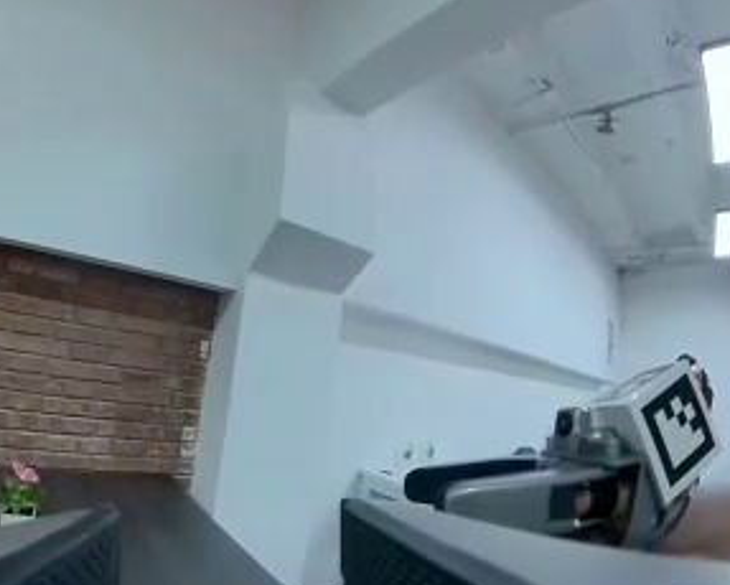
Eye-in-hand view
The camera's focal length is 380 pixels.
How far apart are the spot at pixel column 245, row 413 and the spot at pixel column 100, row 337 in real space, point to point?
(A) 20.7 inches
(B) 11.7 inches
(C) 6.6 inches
(A)
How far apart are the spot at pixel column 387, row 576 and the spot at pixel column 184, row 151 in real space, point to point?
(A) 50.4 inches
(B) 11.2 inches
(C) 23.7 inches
(A)
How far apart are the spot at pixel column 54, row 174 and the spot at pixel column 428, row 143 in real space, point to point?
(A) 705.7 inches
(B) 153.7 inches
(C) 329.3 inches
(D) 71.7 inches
(D)
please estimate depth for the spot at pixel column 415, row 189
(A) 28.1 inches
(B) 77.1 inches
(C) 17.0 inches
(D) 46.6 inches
(B)
